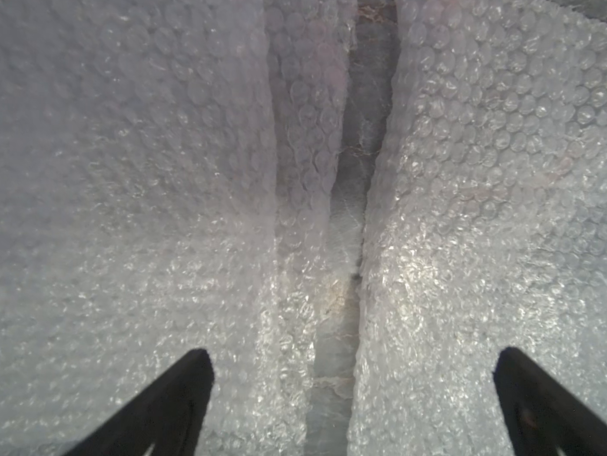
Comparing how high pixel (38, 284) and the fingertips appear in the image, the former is higher.
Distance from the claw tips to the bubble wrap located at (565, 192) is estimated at 6.6 inches.
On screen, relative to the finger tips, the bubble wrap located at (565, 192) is higher.
